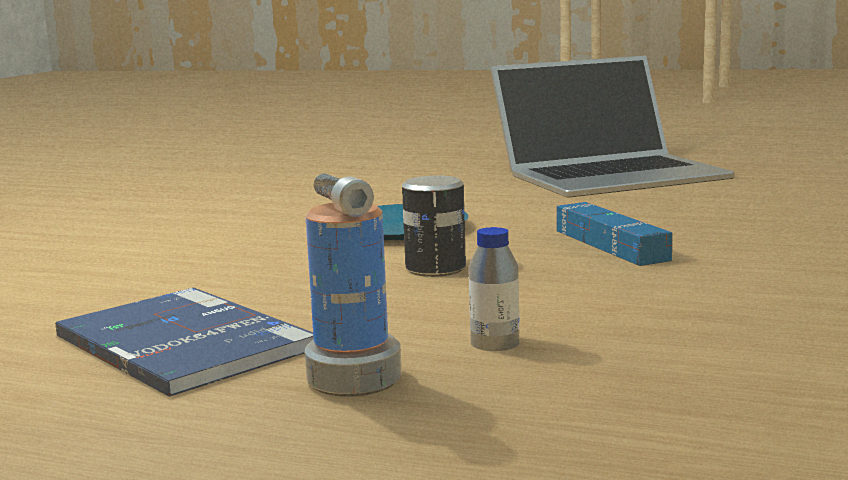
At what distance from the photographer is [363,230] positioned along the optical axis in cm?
86.8

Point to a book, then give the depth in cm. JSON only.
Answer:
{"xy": [184, 339], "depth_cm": 100.8}

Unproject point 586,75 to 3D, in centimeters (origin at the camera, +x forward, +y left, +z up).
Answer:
(191.3, -29.9, 30.2)

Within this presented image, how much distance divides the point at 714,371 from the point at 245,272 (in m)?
0.61

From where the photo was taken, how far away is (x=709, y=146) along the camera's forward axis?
2059 millimetres

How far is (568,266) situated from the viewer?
4.140ft

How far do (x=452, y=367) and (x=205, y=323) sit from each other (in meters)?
0.27

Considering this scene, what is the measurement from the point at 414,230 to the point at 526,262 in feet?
0.50

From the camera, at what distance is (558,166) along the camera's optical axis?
184.3cm

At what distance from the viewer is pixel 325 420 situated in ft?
2.78

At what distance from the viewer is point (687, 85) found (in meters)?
3.12

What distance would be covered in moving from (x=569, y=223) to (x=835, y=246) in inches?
13.19

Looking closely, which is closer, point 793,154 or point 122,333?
point 122,333

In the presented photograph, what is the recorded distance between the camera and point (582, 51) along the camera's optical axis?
12.215 feet

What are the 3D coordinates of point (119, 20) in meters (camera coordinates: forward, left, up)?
(4.415, 1.292, 0.931)

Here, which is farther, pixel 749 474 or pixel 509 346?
pixel 509 346

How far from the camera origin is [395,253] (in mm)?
1351

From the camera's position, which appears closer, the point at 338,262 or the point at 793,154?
the point at 338,262
